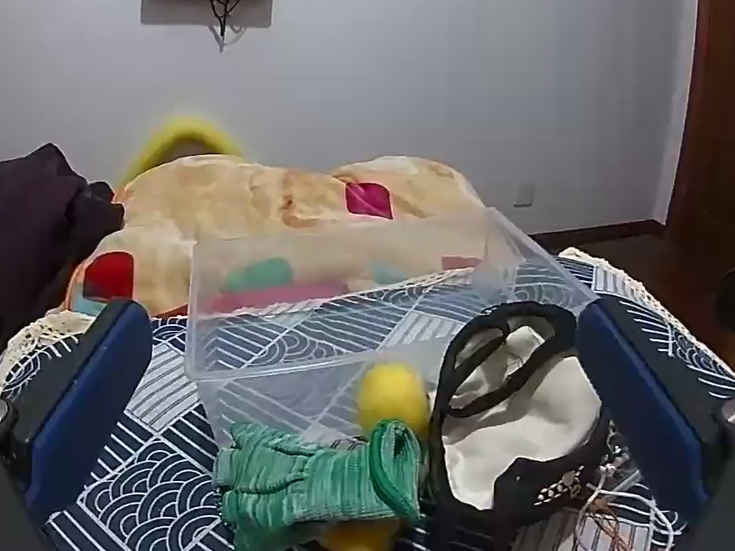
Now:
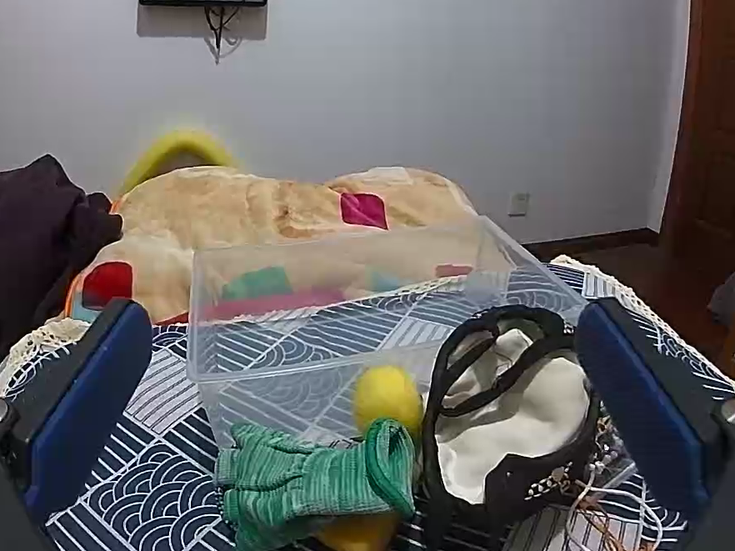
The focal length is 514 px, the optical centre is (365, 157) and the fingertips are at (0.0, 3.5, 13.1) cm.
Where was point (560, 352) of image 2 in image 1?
[571, 351]
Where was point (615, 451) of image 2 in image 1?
[626, 453]
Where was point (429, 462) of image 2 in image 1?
[435, 464]
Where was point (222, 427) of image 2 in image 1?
[221, 424]
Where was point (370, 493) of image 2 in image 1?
[374, 498]
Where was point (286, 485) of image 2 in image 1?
[287, 488]
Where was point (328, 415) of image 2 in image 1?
[331, 413]
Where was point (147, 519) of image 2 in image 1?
[145, 520]
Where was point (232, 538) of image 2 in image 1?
[230, 541]
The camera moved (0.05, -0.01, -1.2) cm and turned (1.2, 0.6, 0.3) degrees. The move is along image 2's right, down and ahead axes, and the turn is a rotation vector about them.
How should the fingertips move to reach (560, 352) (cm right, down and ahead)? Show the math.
Match in image 1: (571, 351)
Lens distortion: too large to triangulate
Depth ≈ 25.1 cm
Right of the camera ≈ 10.6 cm
Down from the camera ≈ 10.6 cm
Offset = (right, down, depth) − fingertips = (10.6, 10.6, 25.1) − (0.0, 3.5, 13.1) = (10.6, 7.1, 12.0) cm
Between the fingers? no
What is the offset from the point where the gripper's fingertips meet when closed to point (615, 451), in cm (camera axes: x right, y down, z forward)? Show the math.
Match in image 1: (626, 453)
Lens distortion: too large to triangulate
Depth ≈ 23.4 cm
Right of the camera ≈ 14.3 cm
Down from the camera ≈ 16.9 cm
Offset = (right, down, depth) − fingertips = (14.3, 16.9, 23.4) − (0.0, 3.5, 13.1) = (14.3, 13.4, 10.3) cm
Between the fingers? no
